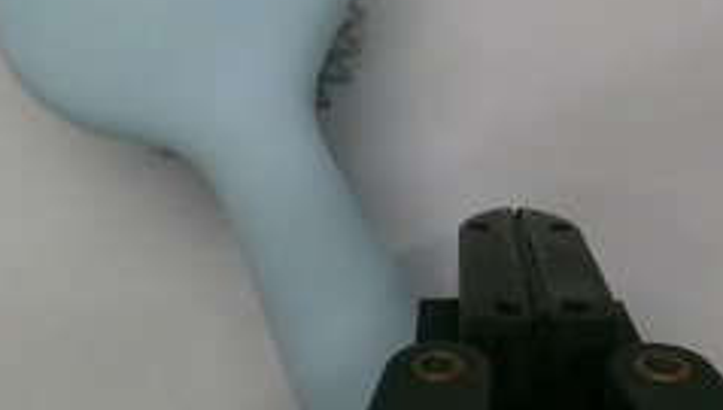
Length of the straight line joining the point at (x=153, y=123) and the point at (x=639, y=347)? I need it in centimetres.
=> around 9.5 centimetres
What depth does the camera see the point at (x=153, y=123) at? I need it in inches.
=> around 5.1 inches
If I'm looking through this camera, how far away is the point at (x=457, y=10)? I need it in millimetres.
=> around 151 millimetres
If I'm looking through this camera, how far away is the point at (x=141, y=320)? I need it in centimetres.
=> around 14.6 centimetres
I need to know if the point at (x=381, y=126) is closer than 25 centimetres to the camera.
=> yes
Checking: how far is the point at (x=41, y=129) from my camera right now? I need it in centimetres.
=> around 17.3 centimetres
